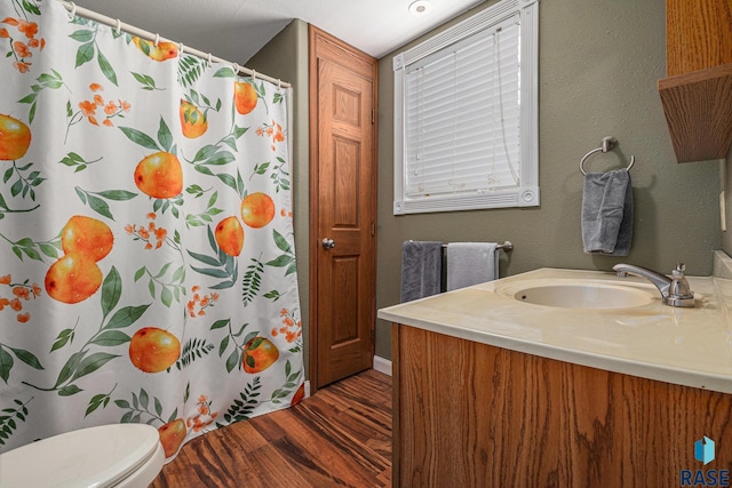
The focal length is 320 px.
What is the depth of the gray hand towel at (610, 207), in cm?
126.2
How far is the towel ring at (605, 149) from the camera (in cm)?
132.0
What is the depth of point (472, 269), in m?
1.642
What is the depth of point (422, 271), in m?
1.861
